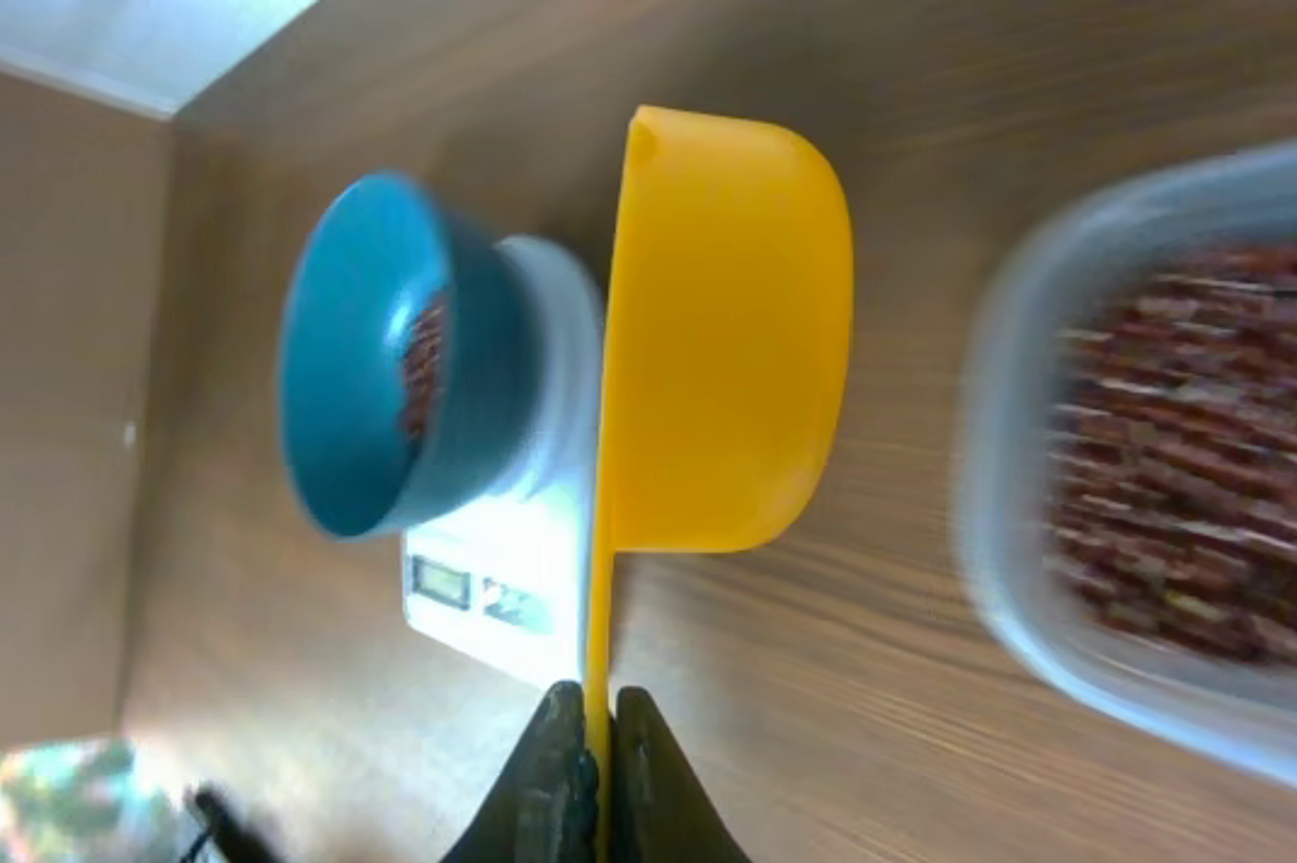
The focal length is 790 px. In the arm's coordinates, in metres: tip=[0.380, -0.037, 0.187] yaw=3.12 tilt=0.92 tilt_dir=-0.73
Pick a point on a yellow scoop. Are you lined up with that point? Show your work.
Yellow scoop: pixel (730, 270)
Where the gripper would land if lowered straight down: (985, 634)
Offset right in the image ≈ 0.012 m, ignoring height (the point only appears left of the landing spot because of the viewpoint)
Offset up in the image ≈ 0.056 m
Image right, in the arm's axes = (cos(yaw), sin(yaw)) = (cos(3.12), sin(3.12)) = (-1.000, 0.022)
Image up, in the arm's axes = (-sin(yaw), cos(yaw)) = (-0.022, -1.000)
Move = offset right · image right + offset up · image up = 0.012 · (-1.000, 0.022) + 0.056 · (-0.022, -1.000) = (-0.013, -0.056) m
New position = tip + move = (0.380, -0.037) + (-0.013, -0.056) = (0.367, -0.093) m
Length of the move = √((-0.013)² + (-0.056)²) = 0.057 m
Lined up (within 0.02 m)? 0.057 ≥ 0.02, so no
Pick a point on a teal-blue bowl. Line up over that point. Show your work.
Teal-blue bowl: pixel (398, 255)
Where the gripper would land if lowered straight down: (985, 634)
Offset right in the image ≈ -0.292 m
Offset up in the image ≈ 0.165 m
Image right, in the arm's axes = (cos(yaw), sin(yaw)) = (cos(3.12), sin(3.12)) = (-1.000, 0.022)
Image up, in the arm's axes = (-sin(yaw), cos(yaw)) = (-0.022, -1.000)
Move = offset right · image right + offset up · image up = -0.292 · (-1.000, 0.022) + 0.165 · (-0.022, -1.000) = (0.288, -0.171) m
New position = tip + move = (0.380, -0.037) + (0.288, -0.171) = (0.668, -0.208) m
Length of the move = √(0.288² + (-0.171)²) = 0.335 m
Already lined up (within 0.02 m)? 0.335 ≥ 0.02, so no
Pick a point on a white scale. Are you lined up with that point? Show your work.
White scale: pixel (495, 558)
Where the gripper would land if lowered straight down: (985, 634)
Offset right in the image ≈ -0.266 m
Offset up in the image ≈ 0.007 m
Image right, in the arm's axes = (cos(yaw), sin(yaw)) = (cos(3.12), sin(3.12)) = (-1.000, 0.022)
Image up, in the arm's axes = (-sin(yaw), cos(yaw)) = (-0.022, -1.000)
Move = offset right · image right + offset up · image up = -0.266 · (-1.000, 0.022) + 0.007 · (-0.022, -1.000) = (0.266, -0.013) m
New position = tip + move = (0.380, -0.037) + (0.266, -0.013) = (0.646, -0.050) m
Length of the move = √(0.266² + (-0.013)²) = 0.266 m
Lined up (within 0.02 m)? 0.266 ≥ 0.02, so no
